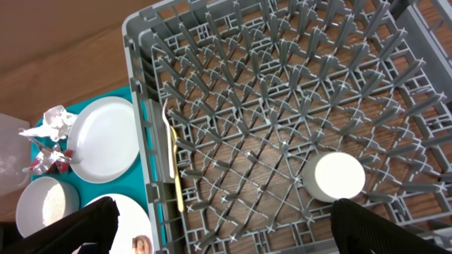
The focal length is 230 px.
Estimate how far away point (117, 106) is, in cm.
51.3
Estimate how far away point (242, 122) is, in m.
0.39
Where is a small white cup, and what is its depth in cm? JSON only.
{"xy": [49, 200], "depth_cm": 48.8}
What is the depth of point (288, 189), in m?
0.38
